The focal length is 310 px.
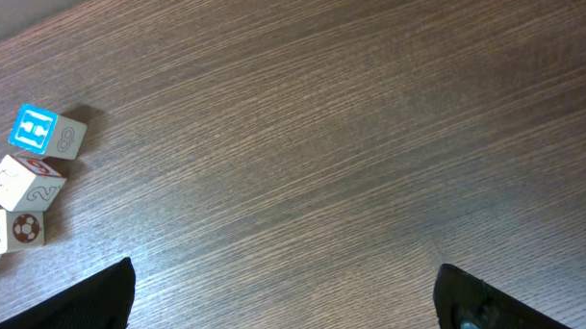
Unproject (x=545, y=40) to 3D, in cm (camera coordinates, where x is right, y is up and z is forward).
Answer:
(18.3, 9.0, 23.0)

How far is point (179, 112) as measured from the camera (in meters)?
0.239

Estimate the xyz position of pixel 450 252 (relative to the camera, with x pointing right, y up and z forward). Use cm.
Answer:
(10.8, -6.0, 21.6)

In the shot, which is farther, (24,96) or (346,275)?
(24,96)

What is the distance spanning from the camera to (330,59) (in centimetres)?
23.7

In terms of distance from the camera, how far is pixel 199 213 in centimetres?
22.9

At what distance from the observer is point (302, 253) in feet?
0.726

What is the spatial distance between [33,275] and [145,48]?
0.643 ft

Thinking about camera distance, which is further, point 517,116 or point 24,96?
point 24,96

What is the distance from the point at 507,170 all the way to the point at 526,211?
30mm

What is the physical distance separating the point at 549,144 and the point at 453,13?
117mm

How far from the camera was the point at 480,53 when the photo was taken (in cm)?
23.1

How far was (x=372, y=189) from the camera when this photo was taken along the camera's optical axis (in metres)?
0.224

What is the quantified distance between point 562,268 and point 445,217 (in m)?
0.080

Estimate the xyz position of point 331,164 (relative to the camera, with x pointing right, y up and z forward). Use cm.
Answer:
(2.8, 0.0, 22.8)

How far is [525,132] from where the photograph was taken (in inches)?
8.77

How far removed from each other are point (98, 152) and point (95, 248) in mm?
74

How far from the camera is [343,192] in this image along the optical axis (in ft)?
0.738

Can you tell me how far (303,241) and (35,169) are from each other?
19.7 centimetres

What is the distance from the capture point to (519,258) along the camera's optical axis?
0.213 m
